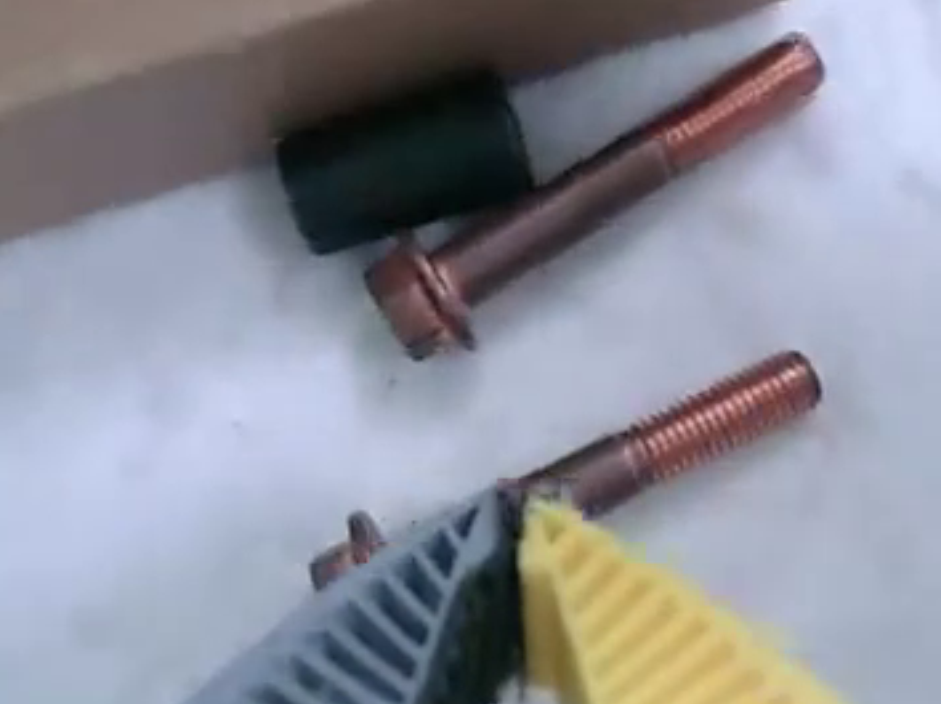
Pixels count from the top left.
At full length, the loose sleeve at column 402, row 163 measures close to 0.042 metres.
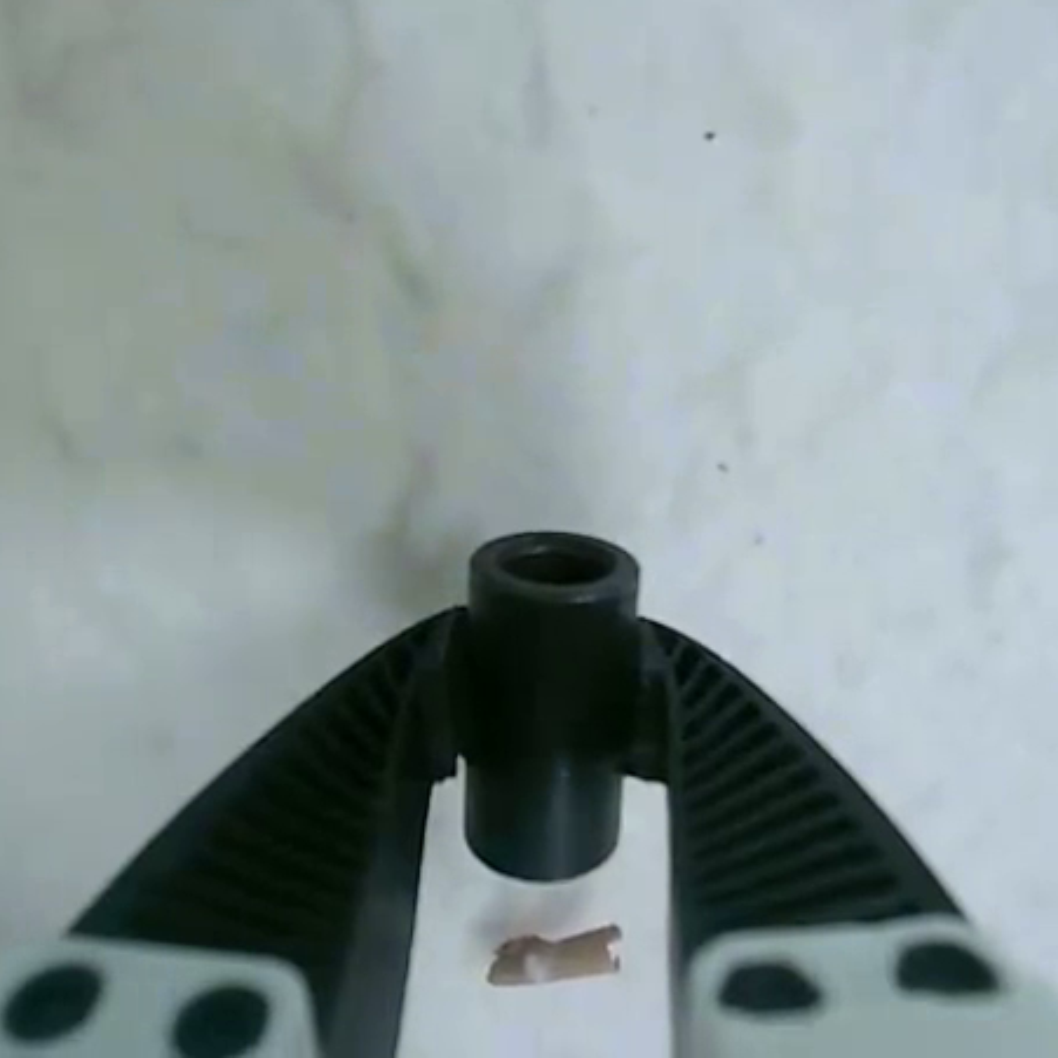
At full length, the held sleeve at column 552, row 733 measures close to 0.040 metres.
